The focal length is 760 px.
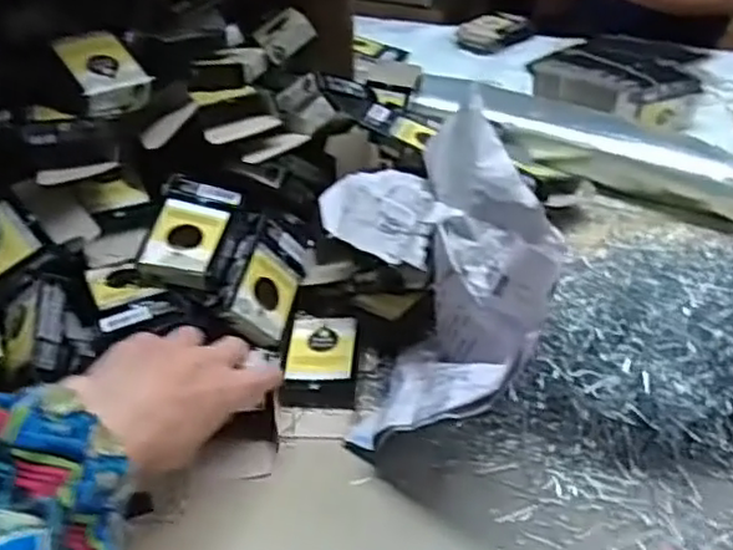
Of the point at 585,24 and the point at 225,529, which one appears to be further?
the point at 585,24

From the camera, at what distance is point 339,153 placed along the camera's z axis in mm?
608

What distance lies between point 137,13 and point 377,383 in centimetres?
37.6

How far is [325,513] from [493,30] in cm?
82.7

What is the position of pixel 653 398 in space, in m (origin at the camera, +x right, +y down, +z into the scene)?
(0.173, 0.074, 0.446)

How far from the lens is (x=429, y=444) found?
484mm

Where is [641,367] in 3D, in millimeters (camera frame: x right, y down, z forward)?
(166, 56, 448)

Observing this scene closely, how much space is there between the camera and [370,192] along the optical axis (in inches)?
21.24

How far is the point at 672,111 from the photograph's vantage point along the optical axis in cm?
82.7

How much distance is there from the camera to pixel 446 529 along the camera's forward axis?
1.452 ft

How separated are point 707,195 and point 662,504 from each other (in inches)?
13.53

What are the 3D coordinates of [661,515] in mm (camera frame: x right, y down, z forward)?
(174, 142, 439)

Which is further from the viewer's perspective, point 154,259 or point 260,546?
point 154,259

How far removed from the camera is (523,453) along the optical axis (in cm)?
48.3

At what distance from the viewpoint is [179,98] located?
60.0 centimetres

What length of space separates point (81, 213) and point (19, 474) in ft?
1.015

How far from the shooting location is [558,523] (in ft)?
1.448

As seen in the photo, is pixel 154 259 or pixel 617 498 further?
pixel 154 259

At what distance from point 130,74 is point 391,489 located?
1.146ft

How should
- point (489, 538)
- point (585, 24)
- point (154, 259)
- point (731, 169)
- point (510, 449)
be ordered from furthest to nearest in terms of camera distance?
1. point (585, 24)
2. point (731, 169)
3. point (154, 259)
4. point (510, 449)
5. point (489, 538)

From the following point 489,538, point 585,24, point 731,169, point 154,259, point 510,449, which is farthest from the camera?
point 585,24

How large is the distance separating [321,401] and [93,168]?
0.237 metres

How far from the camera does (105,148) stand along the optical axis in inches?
22.21
